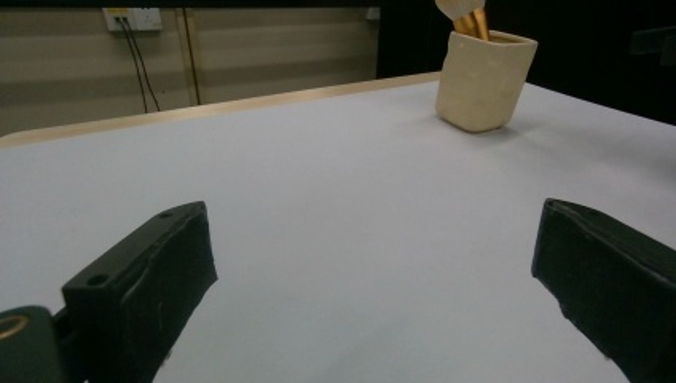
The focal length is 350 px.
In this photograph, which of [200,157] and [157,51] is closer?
[200,157]

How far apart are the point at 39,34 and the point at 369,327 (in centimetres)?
139.4

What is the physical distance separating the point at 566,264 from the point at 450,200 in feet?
0.757

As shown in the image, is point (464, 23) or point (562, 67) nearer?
point (464, 23)

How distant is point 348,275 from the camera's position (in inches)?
8.96

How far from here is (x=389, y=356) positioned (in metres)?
0.181

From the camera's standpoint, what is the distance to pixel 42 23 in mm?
1051

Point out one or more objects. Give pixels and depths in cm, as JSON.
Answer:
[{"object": "cup", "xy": [482, 78], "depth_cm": 39.4}]

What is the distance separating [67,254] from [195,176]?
0.114 m

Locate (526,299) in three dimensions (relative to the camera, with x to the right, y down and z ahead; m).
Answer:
(0.122, 0.069, 0.219)

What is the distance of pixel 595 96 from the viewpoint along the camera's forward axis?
2.706 ft

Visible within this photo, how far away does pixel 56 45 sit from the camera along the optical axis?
1096mm

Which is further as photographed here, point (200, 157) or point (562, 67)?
point (562, 67)

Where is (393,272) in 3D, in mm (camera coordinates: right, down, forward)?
(38, 54, 232)

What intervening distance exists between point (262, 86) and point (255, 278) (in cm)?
151.6

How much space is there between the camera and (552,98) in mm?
582

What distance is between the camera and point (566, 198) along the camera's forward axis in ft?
1.061

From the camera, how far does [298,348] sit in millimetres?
182
